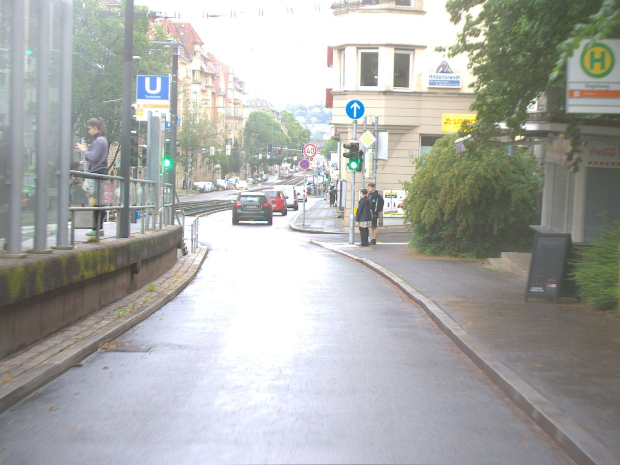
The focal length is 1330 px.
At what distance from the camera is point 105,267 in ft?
52.0

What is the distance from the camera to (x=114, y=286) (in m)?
17.2

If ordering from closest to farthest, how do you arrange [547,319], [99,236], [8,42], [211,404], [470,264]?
1. [211,404]
2. [8,42]
3. [547,319]
4. [99,236]
5. [470,264]

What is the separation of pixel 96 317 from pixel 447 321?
4.31m

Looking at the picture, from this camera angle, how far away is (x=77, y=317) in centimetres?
1477

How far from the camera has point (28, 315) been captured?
12.4 m

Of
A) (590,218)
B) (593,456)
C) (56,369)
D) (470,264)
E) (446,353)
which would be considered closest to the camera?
(593,456)

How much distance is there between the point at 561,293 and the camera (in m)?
19.4

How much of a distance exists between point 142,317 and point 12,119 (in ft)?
13.7

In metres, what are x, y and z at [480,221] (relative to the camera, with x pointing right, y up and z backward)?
(4.13, 0.27, -32.04)

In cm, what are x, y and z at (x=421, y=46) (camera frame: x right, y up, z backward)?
(429, 710, -5103)

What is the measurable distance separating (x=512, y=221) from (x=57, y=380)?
22190 mm

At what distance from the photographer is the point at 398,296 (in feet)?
70.5

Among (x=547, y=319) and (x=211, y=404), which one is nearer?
(x=211, y=404)

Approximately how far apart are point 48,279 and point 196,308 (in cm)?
623

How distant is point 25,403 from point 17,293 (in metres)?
1.79

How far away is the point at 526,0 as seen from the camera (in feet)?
59.0

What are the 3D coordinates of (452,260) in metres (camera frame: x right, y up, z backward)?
(3.35, -0.66, -31.27)

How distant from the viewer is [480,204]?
31480 millimetres

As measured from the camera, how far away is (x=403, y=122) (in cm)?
5108

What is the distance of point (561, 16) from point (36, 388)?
32.3ft

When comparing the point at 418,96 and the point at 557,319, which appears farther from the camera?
the point at 418,96
